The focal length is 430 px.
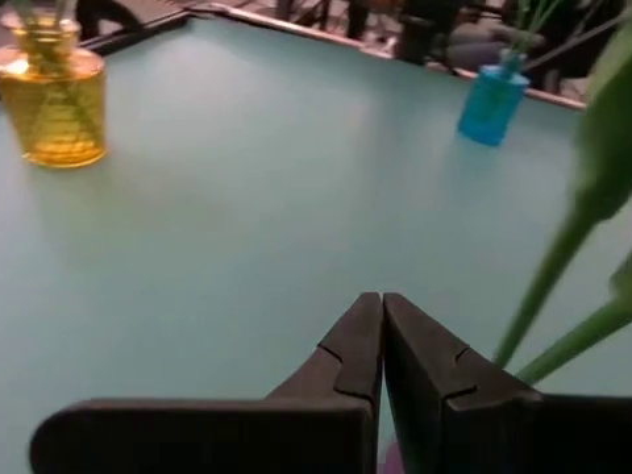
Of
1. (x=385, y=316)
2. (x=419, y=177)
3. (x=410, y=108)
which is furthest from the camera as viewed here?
(x=410, y=108)

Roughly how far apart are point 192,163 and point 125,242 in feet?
0.373

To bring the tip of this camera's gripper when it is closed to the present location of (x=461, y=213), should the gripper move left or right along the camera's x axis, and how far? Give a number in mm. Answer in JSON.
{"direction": "right", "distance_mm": 118}

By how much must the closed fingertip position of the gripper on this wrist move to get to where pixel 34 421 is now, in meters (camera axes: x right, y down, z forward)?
(-0.144, 0.063, 0.090)

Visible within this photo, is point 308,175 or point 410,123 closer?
point 308,175

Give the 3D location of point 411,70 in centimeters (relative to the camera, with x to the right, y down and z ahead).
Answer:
(15.9, -27.7, 69.9)

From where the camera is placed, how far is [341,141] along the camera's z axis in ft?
1.518

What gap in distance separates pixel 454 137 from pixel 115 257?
41.0 cm

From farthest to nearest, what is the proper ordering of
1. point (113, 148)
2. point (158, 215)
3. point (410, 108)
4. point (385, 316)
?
point (410, 108) > point (113, 148) > point (158, 215) > point (385, 316)

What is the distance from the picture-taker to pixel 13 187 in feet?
1.054

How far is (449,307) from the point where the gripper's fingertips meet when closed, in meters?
0.203

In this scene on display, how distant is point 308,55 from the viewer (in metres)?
0.669

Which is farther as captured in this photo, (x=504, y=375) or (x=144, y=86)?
(x=144, y=86)

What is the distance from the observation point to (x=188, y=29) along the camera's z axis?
0.664 m

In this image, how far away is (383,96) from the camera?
23.18 inches

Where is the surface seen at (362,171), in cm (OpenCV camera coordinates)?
(4.7, -6.4, 42.0)

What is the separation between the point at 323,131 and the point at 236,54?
23.5cm

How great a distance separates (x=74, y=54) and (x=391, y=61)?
52.2 cm

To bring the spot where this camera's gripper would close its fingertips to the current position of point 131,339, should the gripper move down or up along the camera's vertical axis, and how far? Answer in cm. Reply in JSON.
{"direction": "down", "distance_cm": 3.6}

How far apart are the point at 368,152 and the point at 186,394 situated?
0.315m

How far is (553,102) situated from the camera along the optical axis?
0.712 meters

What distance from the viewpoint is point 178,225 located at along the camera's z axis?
1.036ft

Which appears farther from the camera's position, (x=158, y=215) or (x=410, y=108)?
(x=410, y=108)

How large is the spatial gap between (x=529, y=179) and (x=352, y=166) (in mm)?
210

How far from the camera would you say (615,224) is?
421 mm

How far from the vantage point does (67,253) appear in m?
0.279

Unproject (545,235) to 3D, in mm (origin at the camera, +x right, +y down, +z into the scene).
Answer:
(216, -2, 384)
